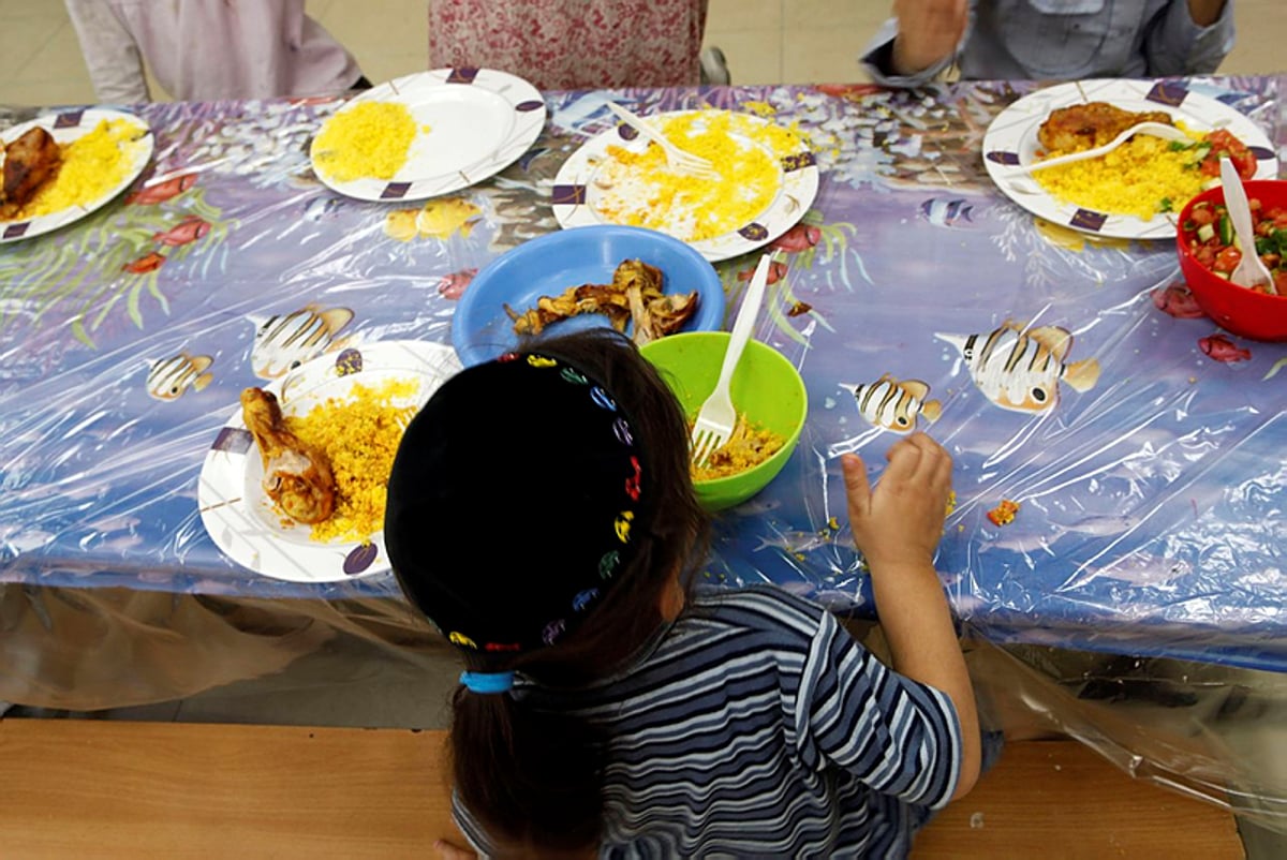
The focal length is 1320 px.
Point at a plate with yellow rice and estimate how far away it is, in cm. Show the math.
Position in the image: (1122, 172)
Edges: (986, 166), (1272, 146)
Size in the image = sqrt((1272 - 986)**2 + (166 - 146)**2) = 287 px
Real size ~ 23.1 cm
Distance = focal length * real size / size in the image = 1320 * 23.1 / 287 = 106.2 cm
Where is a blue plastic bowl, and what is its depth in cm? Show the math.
Position in the image: (571, 271)
Edges: (457, 308), (704, 258)
Size in the image = sqrt((704 - 457)**2 + (308 - 258)**2) = 252 px
Real size ~ 20.0 cm
Distance = focal length * real size / size in the image = 1320 * 20.0 / 252 = 104.8 cm
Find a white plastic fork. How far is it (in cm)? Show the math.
Position in the image: (721, 398)
Edges: (697, 465), (767, 254)
Size in the image = sqrt((767 - 697)**2 + (465 - 254)**2) = 222 px
Real size ~ 15.5 cm
Distance = focal length * real size / size in the image = 1320 * 15.5 / 222 = 92.2 cm
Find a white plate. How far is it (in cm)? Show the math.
Position in the image: (1125, 95)
Edges: (984, 162), (1261, 132)
Size in the image = sqrt((1261 - 984)**2 + (162 - 132)**2) = 279 px
Real size ~ 23.3 cm
Distance = focal length * real size / size in the image = 1320 * 23.3 / 279 = 110.2 cm
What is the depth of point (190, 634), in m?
1.246
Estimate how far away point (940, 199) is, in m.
1.079
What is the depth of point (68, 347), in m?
1.075
